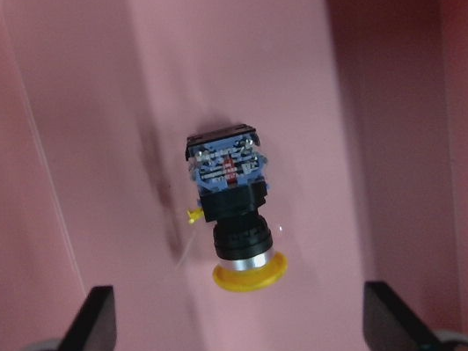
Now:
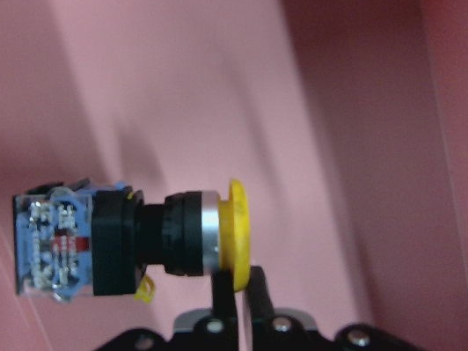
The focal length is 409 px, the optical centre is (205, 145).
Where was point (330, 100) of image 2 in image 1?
[359, 91]
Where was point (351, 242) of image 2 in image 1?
[364, 217]
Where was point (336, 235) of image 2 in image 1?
[352, 210]
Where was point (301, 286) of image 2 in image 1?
[317, 254]
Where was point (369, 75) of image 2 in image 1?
[394, 72]
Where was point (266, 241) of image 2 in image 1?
[291, 212]
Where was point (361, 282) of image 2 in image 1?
[369, 254]
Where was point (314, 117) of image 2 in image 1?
[344, 105]
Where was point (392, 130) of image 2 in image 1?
[408, 122]
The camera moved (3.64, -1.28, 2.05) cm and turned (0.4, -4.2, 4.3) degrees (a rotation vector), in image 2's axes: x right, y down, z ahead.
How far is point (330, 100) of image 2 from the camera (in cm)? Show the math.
Same point in image 1: (359, 91)
Lens distortion: small
Without the rotation = (359, 91) rotated by (-0.4, 4.2, -4.3) degrees = (389, 79)
Shift in x = 389 - 330 = 59 px
Pixels from centre = 389 - 205 = 184 px
Depth = (focal length · move right - pixels from centre · move ahead) / shift = (409 · 3.64 - 184 · 2.05) / 59 = (1488.76 - 377.2) / 59 = 1111.56 / 59 = 18.8 cm
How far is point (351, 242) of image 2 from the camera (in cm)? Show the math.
Same point in image 1: (364, 217)
Lens distortion: small
Without the rotation = (364, 217) rotated by (-0.4, 4.2, -4.3) degrees = (405, 209)
Shift in x = 405 - 351 = 54 px
Pixels from centre = 405 - 205 = 200 px
Depth = (focal length · move right - pixels from centre · move ahead) / shift = (409 · 3.64 - 200 · 2.05) / 54 = (1488.76 - 410) / 54 = 1078.76 / 54 = 20.0 cm
